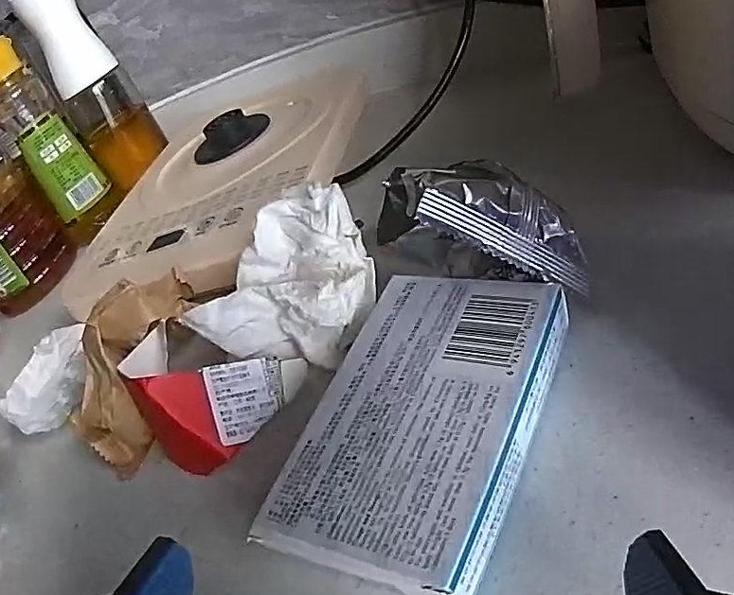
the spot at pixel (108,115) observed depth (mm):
408
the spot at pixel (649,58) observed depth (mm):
331
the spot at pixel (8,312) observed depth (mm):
398
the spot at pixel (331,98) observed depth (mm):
362
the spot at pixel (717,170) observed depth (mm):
226
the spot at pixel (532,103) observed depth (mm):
325
